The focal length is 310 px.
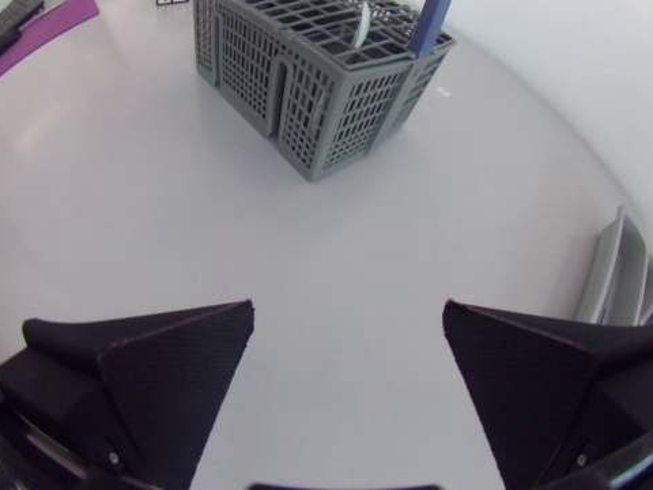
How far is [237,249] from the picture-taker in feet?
0.74

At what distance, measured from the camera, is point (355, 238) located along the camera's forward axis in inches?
9.76

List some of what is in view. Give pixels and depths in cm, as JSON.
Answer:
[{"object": "basket", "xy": [310, 68], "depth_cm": 17.2}]

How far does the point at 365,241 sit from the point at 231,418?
168 millimetres

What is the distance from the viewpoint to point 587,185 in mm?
381

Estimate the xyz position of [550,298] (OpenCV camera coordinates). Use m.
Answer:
(0.238, 0.062, 0.266)

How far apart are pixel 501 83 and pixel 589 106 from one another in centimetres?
21.1

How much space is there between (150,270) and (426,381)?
222 millimetres

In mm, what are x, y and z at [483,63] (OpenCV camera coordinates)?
(294, -345, 459)

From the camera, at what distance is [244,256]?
0.22 meters

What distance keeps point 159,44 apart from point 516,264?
1.684 feet

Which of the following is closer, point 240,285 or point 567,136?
point 240,285

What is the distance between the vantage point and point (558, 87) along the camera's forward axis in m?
0.43

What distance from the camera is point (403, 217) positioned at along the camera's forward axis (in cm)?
26.7

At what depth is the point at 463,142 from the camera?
1.088ft

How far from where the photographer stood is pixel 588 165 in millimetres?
415

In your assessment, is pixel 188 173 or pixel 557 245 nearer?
pixel 188 173

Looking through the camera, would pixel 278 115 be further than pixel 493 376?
Yes
